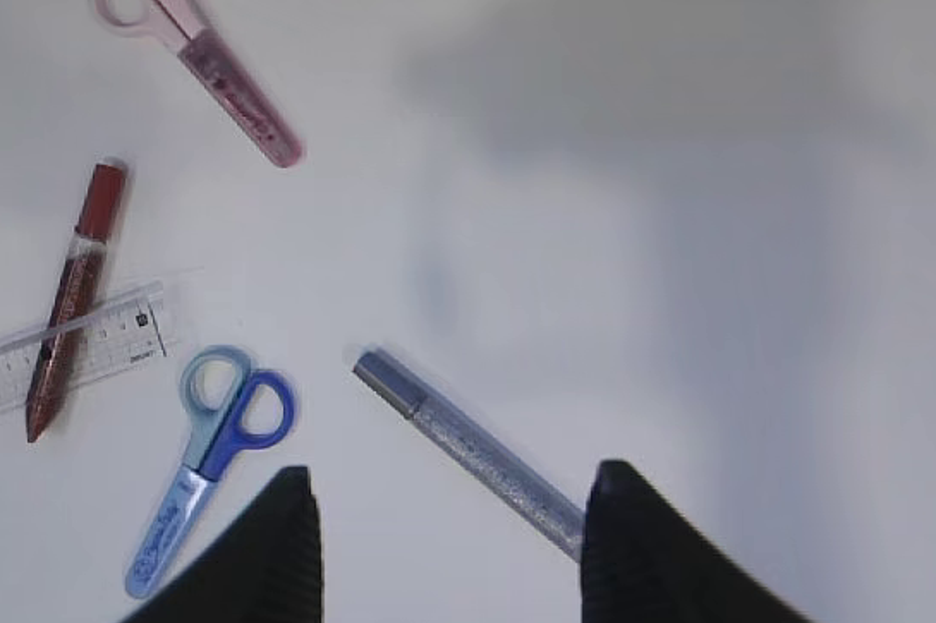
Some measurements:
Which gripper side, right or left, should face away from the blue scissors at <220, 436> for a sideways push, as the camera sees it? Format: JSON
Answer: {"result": "right"}
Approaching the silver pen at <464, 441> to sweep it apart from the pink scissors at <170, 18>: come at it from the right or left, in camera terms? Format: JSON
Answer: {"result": "left"}
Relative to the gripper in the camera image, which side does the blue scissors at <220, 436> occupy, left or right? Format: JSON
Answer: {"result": "left"}
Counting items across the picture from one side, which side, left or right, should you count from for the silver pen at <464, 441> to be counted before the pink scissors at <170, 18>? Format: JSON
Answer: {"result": "right"}
